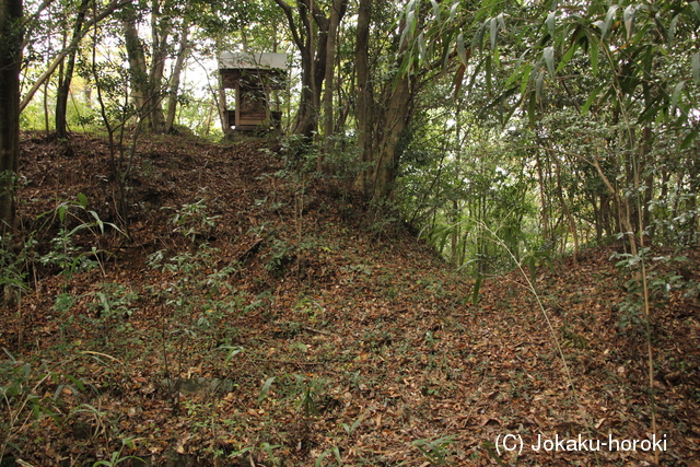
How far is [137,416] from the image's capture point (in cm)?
309

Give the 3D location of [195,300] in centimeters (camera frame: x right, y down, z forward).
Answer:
(-158, 68, 427)

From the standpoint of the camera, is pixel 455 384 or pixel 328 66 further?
pixel 328 66

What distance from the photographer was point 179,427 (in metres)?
3.04

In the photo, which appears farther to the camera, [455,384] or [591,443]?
[455,384]

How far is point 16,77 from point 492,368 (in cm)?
582

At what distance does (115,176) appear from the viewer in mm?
6789

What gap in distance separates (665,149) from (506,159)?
381cm

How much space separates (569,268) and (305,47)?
6230mm

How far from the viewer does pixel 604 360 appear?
362 cm

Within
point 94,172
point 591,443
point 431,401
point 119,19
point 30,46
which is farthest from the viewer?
point 94,172

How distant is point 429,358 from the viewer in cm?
406

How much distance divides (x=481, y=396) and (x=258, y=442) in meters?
1.79

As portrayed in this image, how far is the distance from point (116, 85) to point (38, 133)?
326 cm

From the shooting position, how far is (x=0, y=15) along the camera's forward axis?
4574 millimetres

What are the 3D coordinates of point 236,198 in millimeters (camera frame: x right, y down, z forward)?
(-2023, -625, 7488)

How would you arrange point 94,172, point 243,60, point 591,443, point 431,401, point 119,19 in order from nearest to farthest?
point 591,443, point 431,401, point 119,19, point 94,172, point 243,60

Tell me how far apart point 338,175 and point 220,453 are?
4953 millimetres

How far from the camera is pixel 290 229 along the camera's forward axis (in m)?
6.71

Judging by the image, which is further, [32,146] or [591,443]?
[32,146]

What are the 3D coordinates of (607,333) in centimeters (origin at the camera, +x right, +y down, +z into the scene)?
(242, 93, 393)

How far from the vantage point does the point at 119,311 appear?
4242 mm

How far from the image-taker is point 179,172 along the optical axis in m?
7.81
